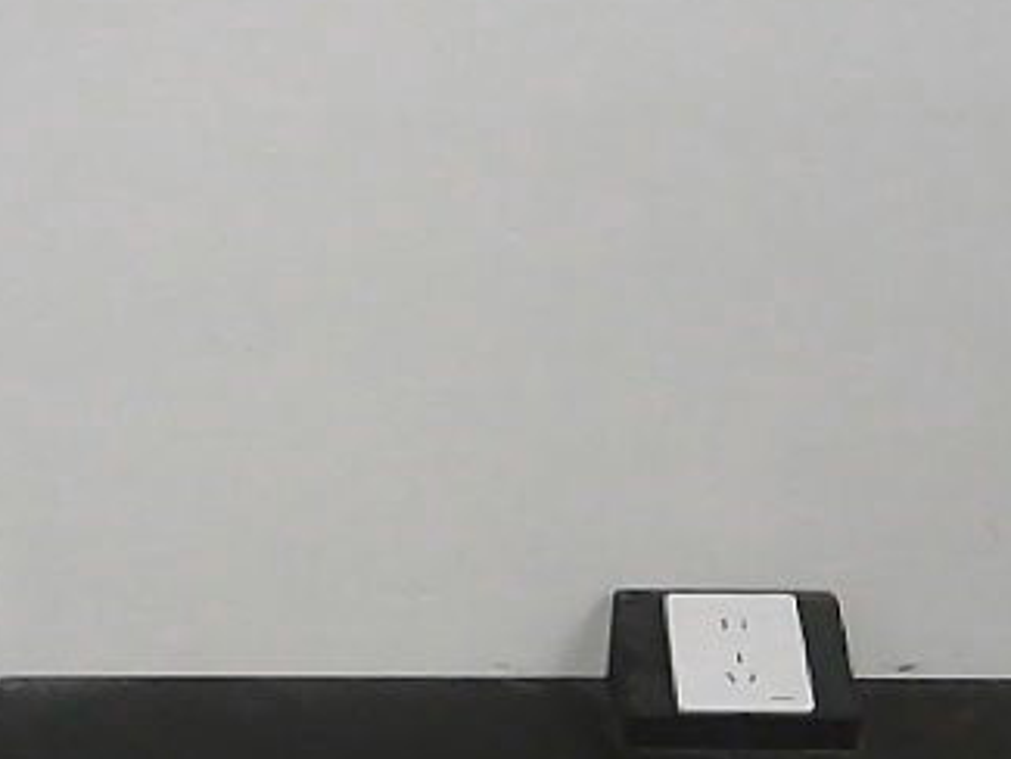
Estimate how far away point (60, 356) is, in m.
0.95
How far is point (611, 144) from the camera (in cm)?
90.2
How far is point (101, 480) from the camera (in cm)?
99.5
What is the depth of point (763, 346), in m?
0.95
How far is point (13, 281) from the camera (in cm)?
93.6
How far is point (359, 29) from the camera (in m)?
0.88
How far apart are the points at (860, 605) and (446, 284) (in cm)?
35.6
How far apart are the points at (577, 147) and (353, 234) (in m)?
0.14
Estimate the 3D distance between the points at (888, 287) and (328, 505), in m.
0.38
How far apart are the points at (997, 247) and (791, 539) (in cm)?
21.8
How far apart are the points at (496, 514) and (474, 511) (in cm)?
1.4
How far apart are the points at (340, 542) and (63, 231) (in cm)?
26.4
